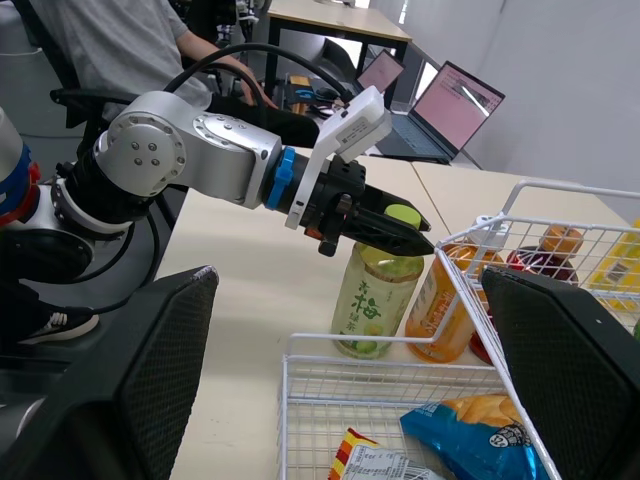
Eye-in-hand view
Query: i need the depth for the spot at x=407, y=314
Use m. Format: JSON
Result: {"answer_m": 0.447}
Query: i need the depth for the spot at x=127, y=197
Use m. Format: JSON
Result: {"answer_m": 0.300}
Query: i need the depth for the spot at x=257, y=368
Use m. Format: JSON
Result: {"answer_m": 0.350}
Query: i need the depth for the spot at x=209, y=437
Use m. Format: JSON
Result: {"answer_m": 0.296}
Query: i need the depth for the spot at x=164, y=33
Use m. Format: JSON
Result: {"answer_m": 0.957}
